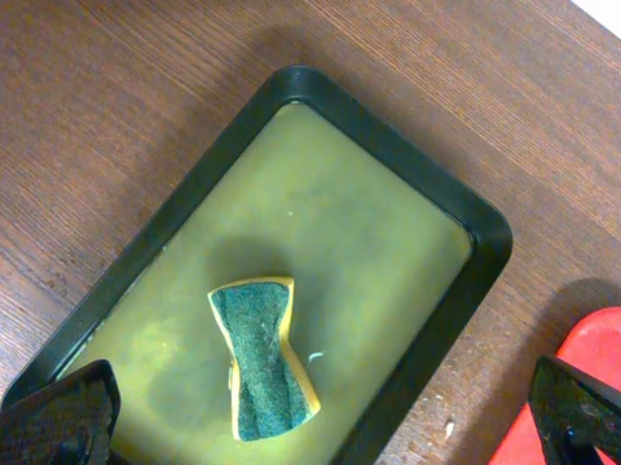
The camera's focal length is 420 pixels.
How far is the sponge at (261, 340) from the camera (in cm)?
24.6
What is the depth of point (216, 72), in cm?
30.0
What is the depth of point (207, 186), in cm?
27.5
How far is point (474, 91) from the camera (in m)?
0.327
